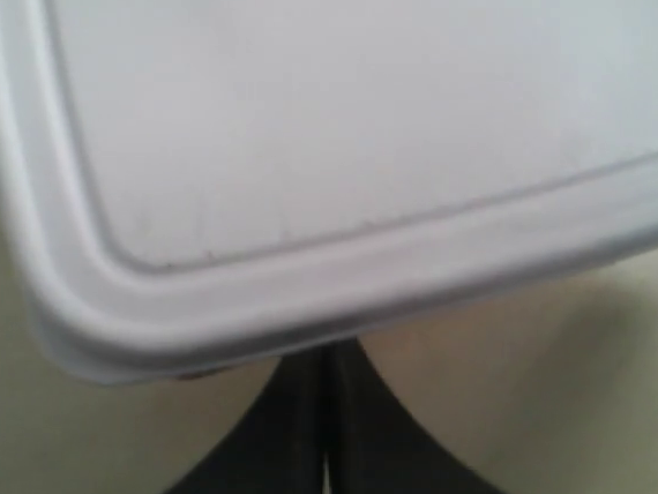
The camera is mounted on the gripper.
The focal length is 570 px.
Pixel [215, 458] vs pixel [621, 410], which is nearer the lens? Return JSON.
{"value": "pixel [215, 458]"}

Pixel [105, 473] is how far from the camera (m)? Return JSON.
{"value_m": 0.142}

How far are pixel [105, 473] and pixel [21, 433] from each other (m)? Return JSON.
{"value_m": 0.023}

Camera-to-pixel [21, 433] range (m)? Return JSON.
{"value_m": 0.142}

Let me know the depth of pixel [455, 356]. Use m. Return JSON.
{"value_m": 0.162}

